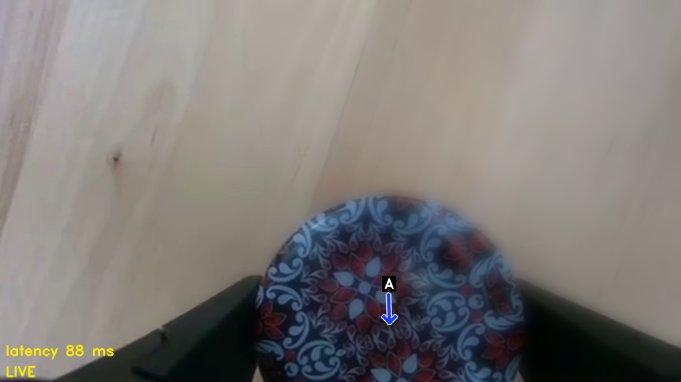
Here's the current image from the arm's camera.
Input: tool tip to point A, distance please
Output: approximately 1.8 cm
